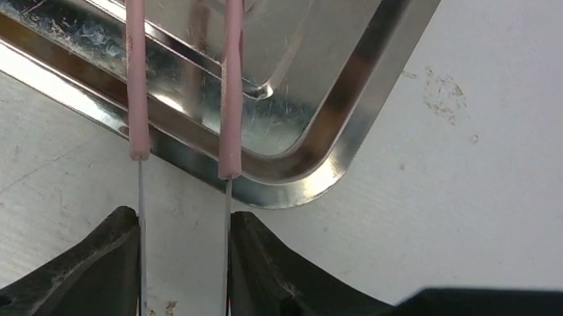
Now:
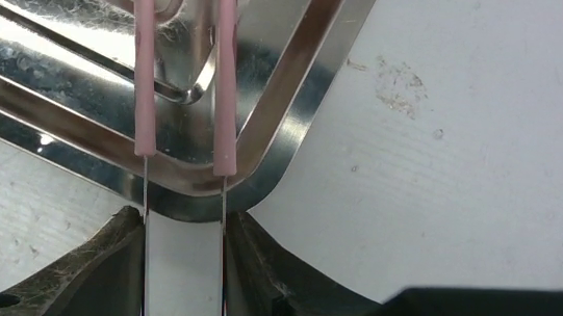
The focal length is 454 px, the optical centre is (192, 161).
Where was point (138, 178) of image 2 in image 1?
[216, 164]
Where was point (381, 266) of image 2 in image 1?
[421, 259]
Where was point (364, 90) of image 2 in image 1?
[414, 96]
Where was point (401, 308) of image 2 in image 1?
on the gripper
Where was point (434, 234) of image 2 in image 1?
[467, 230]
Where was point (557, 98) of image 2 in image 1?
out of view
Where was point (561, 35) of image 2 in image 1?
out of view
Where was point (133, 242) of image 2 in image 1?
on the gripper
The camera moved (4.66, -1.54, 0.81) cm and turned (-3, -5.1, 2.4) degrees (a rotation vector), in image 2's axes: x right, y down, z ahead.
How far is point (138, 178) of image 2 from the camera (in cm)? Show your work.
In image 1: (216, 164)
Lens distortion: small
Corrected for the turn = (216, 164) rotated by (3, 5.1, -2.4) degrees = (256, 138)
Parallax in x = 256 - 138 = 118 px
Pixels from centre = 256 - 192 = 64 px
Depth = (focal length * move right - pixels from centre * move ahead) / parallax = (454 * 4.66 - 64 * 0.81) / 118 = (2115.64 - 51.84) / 118 = 2063.8 / 118 = 17.5 cm
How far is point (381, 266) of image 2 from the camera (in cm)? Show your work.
In image 1: (421, 259)
Lens distortion: small
Corrected for the turn = (421, 259) rotated by (3, 5.1, -2.4) degrees = (475, 228)
Parallax in x = 475 - 381 = 94 px
Pixels from centre = 475 - 192 = 283 px
Depth = (focal length * move right - pixels from centre * move ahead) / parallax = (454 * 4.66 - 283 * 0.81) / 94 = (2115.64 - 229.23) / 94 = 1886.41 / 94 = 20.1 cm
